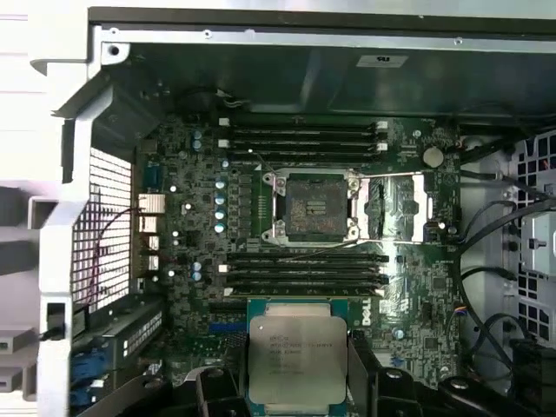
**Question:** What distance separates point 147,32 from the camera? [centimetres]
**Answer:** 18.4 cm

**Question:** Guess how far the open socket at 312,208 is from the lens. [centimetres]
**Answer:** 33.2 cm

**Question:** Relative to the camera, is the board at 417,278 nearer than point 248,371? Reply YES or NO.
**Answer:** NO

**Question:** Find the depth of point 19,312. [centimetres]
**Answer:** 33.9 cm

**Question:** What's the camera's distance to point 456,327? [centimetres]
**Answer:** 33.4 cm

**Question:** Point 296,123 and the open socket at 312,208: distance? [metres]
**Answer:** 0.083 m

